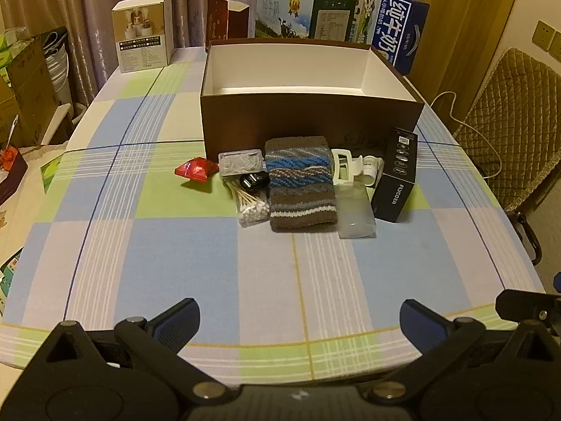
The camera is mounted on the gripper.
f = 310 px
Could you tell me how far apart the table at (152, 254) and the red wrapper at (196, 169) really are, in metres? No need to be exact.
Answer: 0.13m.
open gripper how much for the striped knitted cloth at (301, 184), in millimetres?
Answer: 84mm.
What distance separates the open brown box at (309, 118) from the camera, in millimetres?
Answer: 424mm.
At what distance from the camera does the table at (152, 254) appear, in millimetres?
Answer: 349mm.
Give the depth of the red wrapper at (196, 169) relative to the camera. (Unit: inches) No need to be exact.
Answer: 16in.
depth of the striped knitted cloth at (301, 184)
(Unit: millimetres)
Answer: 405mm.
